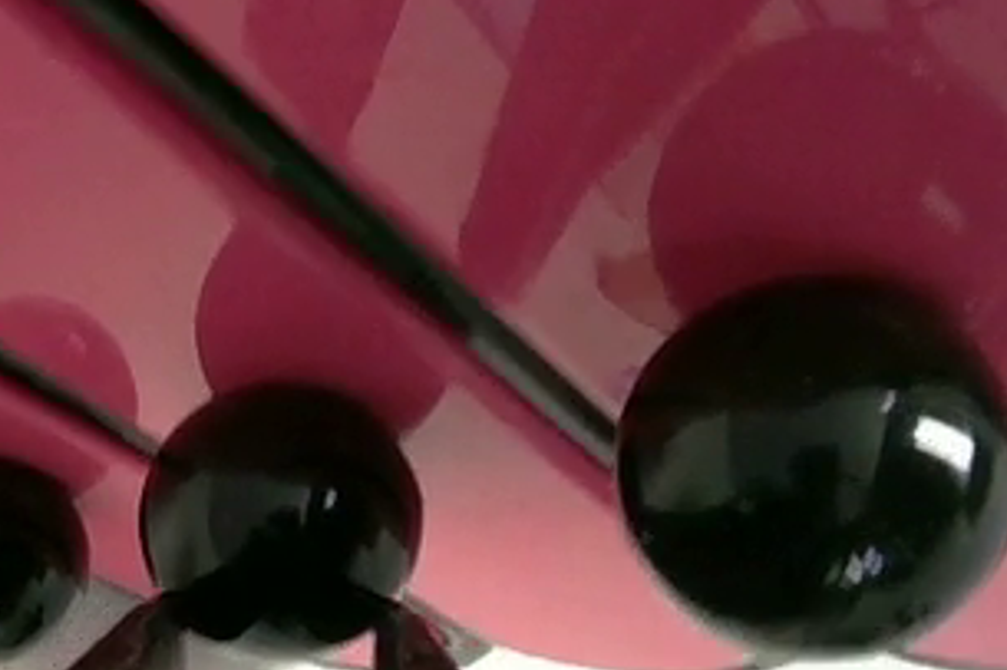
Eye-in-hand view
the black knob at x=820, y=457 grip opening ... 2.9 cm
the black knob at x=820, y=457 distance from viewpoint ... 9.3 cm
